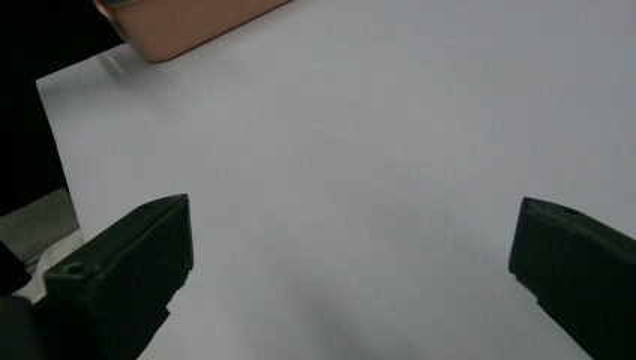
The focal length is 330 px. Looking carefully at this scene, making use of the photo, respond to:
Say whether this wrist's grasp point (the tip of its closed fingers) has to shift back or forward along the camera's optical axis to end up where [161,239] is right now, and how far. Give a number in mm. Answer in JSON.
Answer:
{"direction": "back", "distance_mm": 37}

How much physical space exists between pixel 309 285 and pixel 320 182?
0.072 m

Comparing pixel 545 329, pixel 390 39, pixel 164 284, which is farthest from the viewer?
pixel 390 39

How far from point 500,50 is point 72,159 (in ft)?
1.298

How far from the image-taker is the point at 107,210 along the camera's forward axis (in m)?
0.242

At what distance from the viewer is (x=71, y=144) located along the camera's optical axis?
0.321 metres

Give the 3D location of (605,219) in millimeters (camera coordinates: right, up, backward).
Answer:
(141, -20, -158)

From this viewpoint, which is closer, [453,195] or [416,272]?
[416,272]

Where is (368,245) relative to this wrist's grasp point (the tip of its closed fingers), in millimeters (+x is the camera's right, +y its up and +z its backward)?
(19, -29, -65)

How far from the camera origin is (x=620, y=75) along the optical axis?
22.5 centimetres

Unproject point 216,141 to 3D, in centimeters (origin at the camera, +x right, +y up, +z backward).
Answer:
(-8.5, 3.2, -27.3)

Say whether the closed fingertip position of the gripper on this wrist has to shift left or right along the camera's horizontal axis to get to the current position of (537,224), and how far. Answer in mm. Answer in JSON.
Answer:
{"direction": "right", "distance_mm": 45}

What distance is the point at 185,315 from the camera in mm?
172

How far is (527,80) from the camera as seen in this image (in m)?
0.243

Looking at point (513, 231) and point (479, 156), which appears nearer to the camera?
point (513, 231)

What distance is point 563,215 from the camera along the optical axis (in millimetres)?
75

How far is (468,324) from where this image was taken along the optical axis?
0.140 metres

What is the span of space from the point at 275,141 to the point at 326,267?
0.119 meters

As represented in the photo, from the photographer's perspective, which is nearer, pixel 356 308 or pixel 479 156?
pixel 356 308

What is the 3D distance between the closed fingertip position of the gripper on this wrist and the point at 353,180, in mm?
100

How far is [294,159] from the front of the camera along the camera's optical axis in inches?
9.33

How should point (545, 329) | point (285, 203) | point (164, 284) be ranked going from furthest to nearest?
point (285, 203) → point (545, 329) → point (164, 284)

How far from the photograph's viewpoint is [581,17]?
28.7 centimetres

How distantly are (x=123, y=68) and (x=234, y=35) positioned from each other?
154mm

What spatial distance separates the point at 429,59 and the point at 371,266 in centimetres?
20.9

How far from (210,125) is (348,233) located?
175 mm

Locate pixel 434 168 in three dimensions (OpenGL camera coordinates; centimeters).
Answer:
(7.3, 0.7, -20.3)
